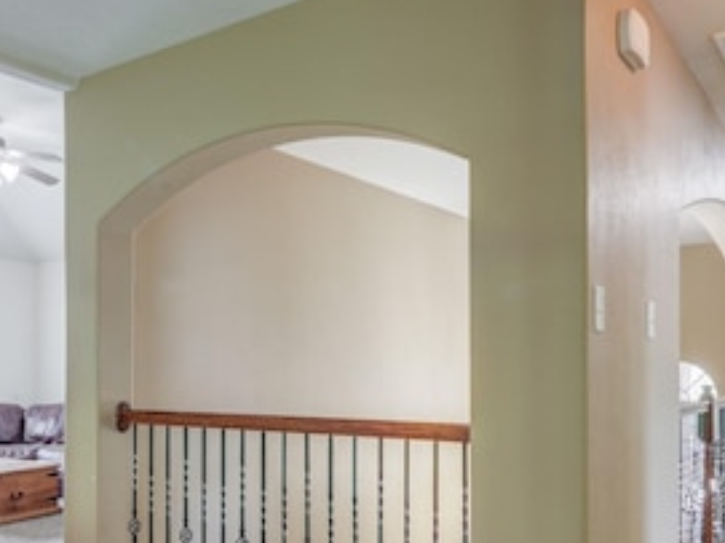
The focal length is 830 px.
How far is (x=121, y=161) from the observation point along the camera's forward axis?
3.32 meters

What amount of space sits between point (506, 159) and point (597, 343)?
1.87 ft

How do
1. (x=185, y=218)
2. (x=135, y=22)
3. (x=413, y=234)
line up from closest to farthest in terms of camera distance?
(x=135, y=22), (x=185, y=218), (x=413, y=234)

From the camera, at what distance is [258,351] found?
186 inches

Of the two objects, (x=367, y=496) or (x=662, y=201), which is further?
(x=367, y=496)

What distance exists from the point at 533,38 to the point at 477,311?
0.76 m

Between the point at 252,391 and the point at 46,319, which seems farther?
the point at 46,319

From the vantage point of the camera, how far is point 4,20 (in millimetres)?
2930

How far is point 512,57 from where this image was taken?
242 centimetres

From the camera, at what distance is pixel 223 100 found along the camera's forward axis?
3032 millimetres

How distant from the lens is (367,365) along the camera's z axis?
544 centimetres

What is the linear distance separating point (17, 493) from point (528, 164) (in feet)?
16.6

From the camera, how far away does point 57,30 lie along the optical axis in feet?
9.98

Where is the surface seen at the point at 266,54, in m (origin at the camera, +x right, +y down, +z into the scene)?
(-0.34, -0.74, 2.94)

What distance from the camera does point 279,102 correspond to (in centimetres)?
288

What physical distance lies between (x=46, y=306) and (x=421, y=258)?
4.96 meters

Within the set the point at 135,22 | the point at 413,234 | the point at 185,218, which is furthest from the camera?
the point at 413,234

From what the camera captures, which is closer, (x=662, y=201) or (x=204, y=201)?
(x=662, y=201)

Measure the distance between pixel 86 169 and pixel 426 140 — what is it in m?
1.59

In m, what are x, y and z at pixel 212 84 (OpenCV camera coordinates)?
(-0.55, -0.67, 3.07)

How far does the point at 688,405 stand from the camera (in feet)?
13.6

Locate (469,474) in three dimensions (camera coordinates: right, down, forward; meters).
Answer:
(0.32, 0.62, 2.51)

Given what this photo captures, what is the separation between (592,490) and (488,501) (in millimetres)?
284
